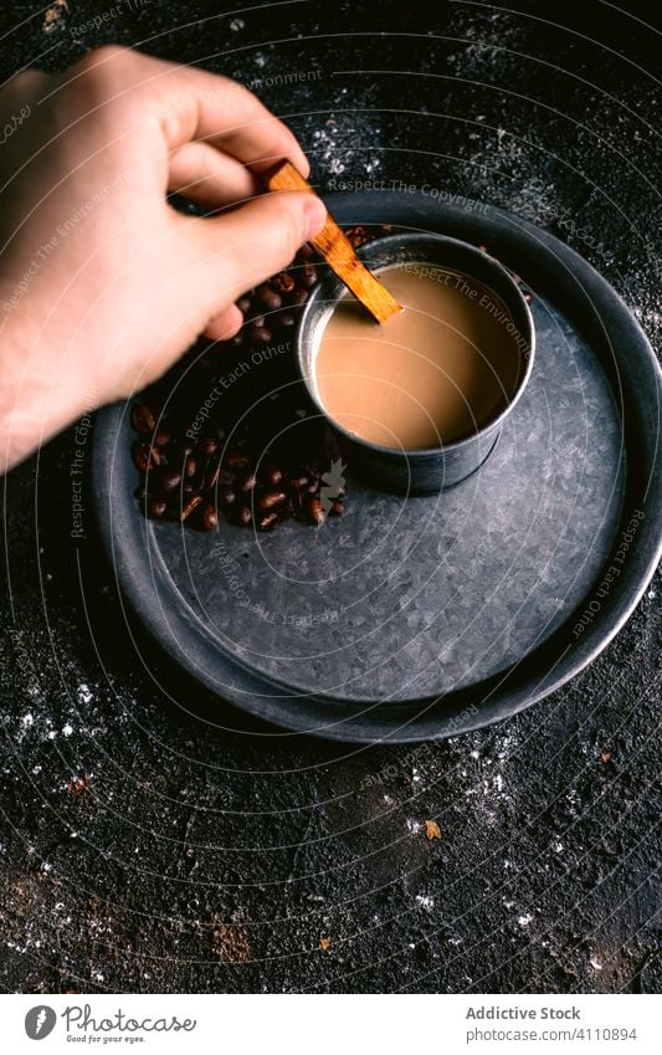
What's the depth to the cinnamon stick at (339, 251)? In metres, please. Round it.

0.47 m

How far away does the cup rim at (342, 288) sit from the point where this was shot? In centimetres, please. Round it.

47 cm

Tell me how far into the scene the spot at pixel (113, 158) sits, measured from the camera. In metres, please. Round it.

0.44 m

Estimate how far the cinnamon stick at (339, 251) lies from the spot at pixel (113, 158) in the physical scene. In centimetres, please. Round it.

8 cm

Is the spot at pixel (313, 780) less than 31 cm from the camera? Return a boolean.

false

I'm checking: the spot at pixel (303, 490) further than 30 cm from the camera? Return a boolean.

true

